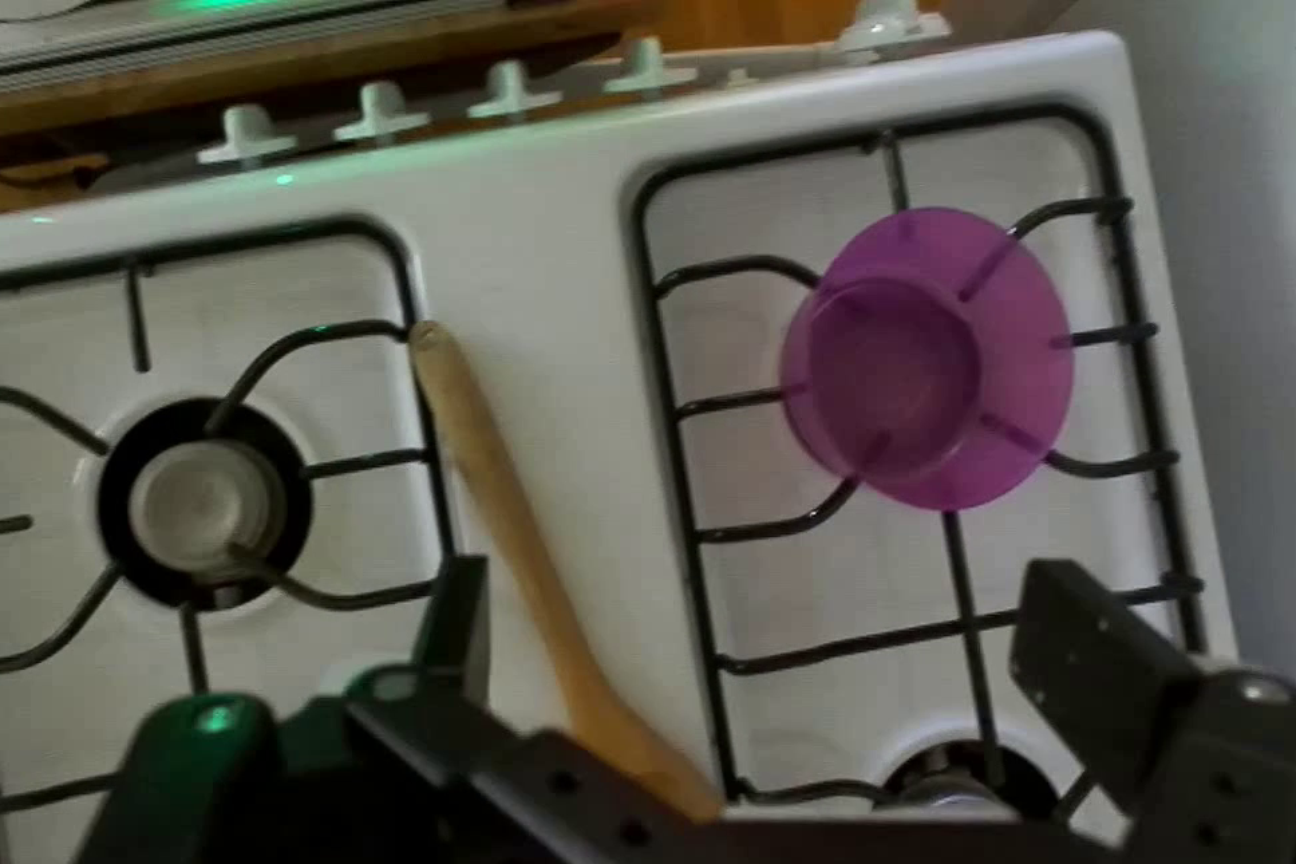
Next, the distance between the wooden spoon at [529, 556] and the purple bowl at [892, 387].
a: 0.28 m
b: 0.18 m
b

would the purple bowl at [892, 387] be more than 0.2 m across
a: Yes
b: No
b

